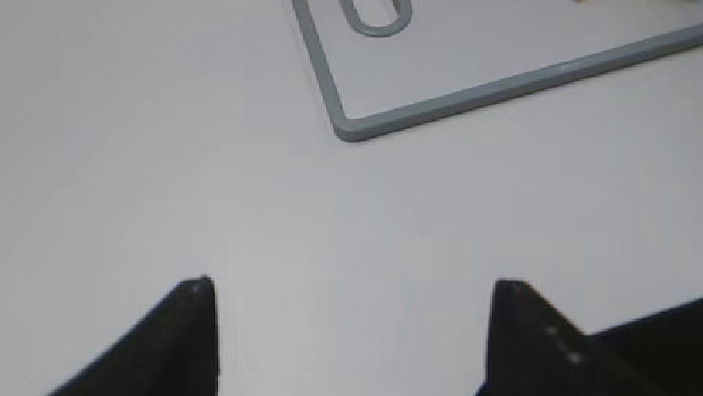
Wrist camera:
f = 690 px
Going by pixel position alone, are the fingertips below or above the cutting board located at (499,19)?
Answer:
below
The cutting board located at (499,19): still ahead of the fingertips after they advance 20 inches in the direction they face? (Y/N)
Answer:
N
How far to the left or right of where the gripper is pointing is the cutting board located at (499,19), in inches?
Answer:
right by 3.6
